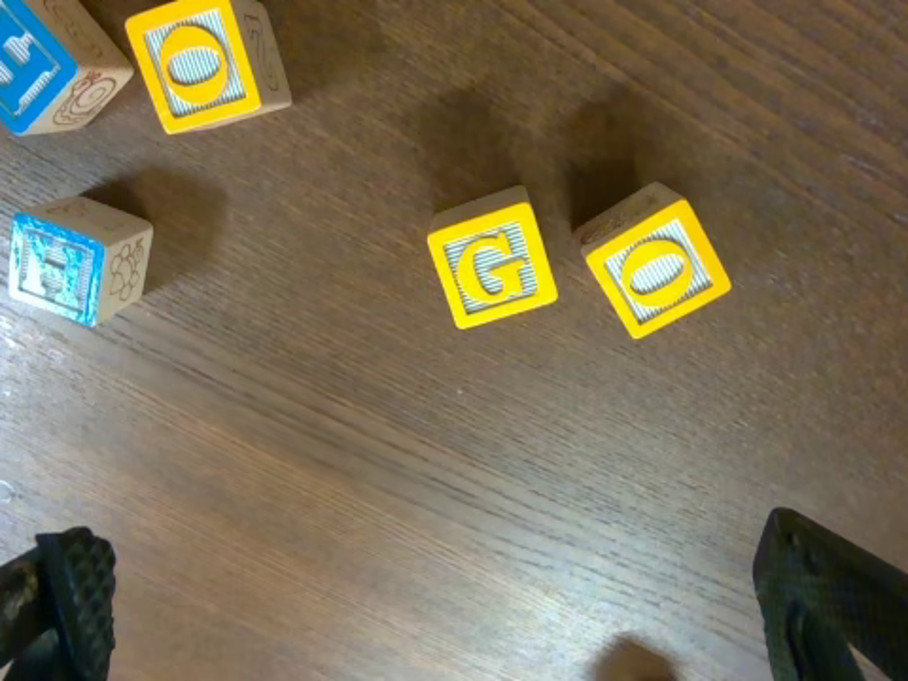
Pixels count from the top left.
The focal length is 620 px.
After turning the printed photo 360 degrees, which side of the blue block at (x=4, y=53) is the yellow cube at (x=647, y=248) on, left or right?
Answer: Right
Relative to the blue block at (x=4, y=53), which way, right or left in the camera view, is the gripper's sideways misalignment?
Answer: Right
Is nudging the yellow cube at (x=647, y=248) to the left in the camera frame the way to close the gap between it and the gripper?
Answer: Yes
